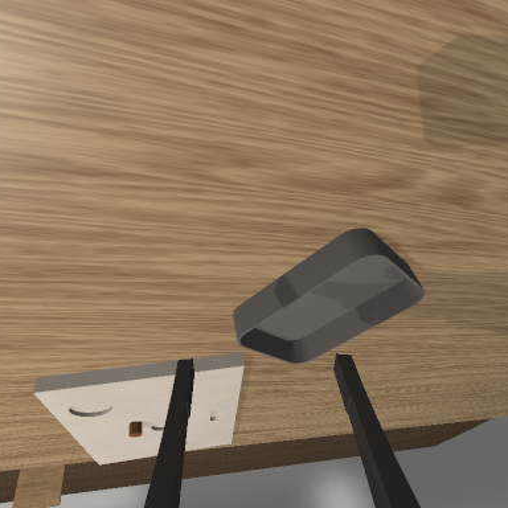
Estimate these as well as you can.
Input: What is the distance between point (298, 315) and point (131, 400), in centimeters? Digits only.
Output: 15.7
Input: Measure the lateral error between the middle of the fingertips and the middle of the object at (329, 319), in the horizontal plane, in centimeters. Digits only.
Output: 8.7
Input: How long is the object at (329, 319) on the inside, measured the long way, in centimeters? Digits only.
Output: 10.7
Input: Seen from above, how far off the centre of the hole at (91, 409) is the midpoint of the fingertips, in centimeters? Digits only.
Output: 21.2
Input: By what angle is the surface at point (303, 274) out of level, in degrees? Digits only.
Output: 90
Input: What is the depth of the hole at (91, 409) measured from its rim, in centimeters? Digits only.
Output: 0.4
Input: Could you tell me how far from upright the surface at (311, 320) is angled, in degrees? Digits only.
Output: 90
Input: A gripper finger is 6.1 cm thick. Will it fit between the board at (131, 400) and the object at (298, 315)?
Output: nope
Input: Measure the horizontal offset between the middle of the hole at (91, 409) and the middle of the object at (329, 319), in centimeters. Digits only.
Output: 21.1
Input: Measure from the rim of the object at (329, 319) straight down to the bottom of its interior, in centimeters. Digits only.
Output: 1.9
